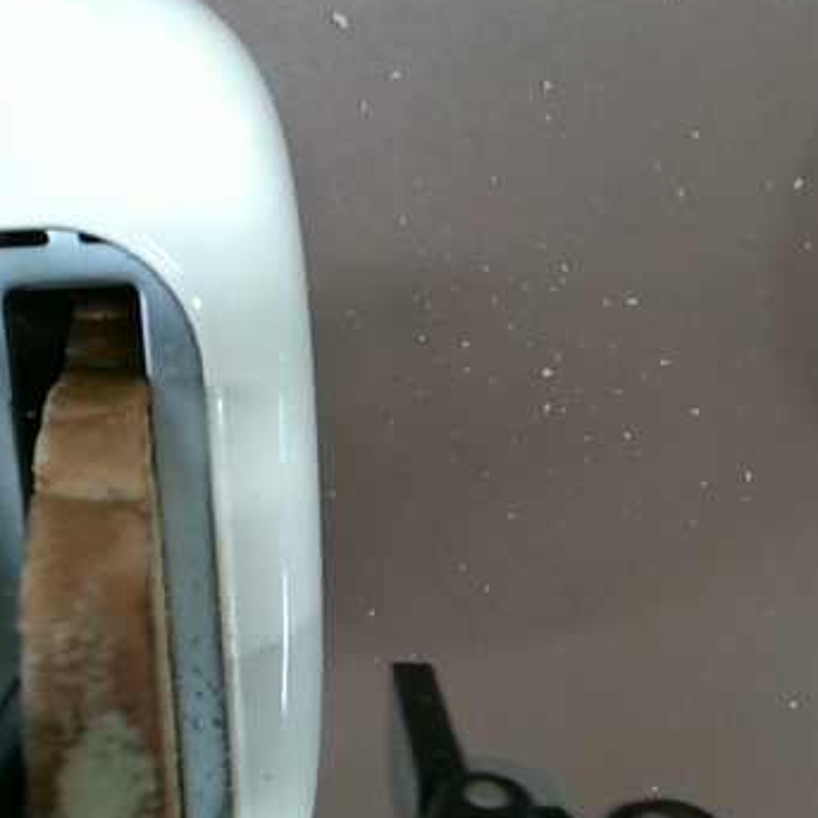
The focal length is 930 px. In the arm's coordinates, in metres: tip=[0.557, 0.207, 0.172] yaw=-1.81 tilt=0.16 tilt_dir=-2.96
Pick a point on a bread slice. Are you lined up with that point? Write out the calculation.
Bread slice: at (89, 683)
Where the gripper would land: (228, 650)
Offset right in the image ~ -0.017 m
Offset up in the image ~ 0.031 m (measured in the arm's xy plane; from this camera angle, the point appears below the landing spot)
Image right, in the arm's axes = (cos(yaw), sin(yaw)) = (cos(-1.81), sin(-1.81)) = (-0.237, -0.972)
Image up, in the arm's axes = (-sin(yaw), cos(yaw)) = (0.972, -0.237)
Move = offset right * image right + offset up * image up = -0.017 * (-0.237, -0.972) + 0.031 * (0.972, -0.237) = (0.034, 0.009) m
Target = tip + move = (0.557, 0.207) + (0.034, 0.009) = (0.591, 0.216) m
Length of the move = sqrt(0.034**2 + 0.009**2) = 0.035 m
Lined up (within 0.02 m)? 0.035 >= 0.02, so no
